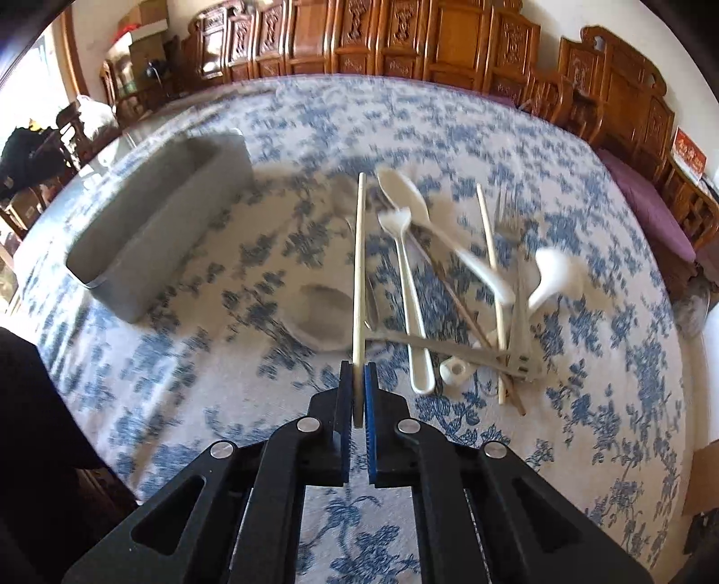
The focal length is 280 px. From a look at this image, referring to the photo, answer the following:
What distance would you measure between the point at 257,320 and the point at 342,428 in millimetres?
114

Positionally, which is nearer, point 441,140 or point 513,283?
point 513,283

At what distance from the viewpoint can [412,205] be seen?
218 millimetres

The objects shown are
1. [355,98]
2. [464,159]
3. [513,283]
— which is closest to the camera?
[513,283]

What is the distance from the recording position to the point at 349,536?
0.105 m

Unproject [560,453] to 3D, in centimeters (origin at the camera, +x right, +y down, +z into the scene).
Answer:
(12.7, 9.4, 11.9)

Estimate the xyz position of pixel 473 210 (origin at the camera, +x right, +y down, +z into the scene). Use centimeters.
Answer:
(10.7, -8.6, 23.1)

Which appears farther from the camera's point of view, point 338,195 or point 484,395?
point 338,195

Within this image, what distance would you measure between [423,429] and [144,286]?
8.32 inches

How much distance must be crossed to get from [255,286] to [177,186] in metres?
0.216

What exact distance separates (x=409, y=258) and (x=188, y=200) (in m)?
0.184

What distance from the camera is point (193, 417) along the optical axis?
0.450 ft

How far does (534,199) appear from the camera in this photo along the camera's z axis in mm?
247

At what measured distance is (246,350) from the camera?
0.162 m

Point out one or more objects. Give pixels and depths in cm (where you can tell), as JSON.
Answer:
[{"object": "white soup spoon", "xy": [553, 274], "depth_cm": 16.5}, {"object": "tray", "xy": [157, 225], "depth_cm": 16.2}, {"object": "metal spoon", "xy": [321, 315], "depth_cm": 17.2}, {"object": "fork", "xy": [508, 225], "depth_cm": 22.1}, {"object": "pale wooden chopstick", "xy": [360, 261]}]

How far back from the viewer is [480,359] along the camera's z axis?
146 millimetres

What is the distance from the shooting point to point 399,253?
183 millimetres

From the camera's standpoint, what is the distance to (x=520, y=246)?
207 millimetres
